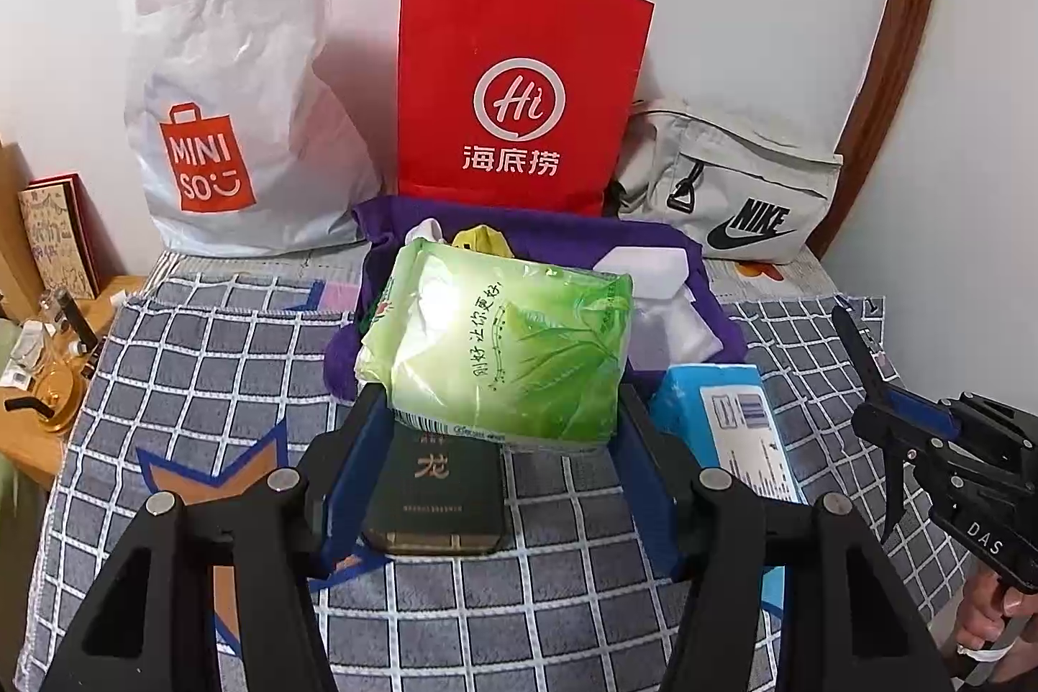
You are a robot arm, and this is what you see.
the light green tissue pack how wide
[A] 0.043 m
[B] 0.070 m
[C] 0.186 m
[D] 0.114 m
B

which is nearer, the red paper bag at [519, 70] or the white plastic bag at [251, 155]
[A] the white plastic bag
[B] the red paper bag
A

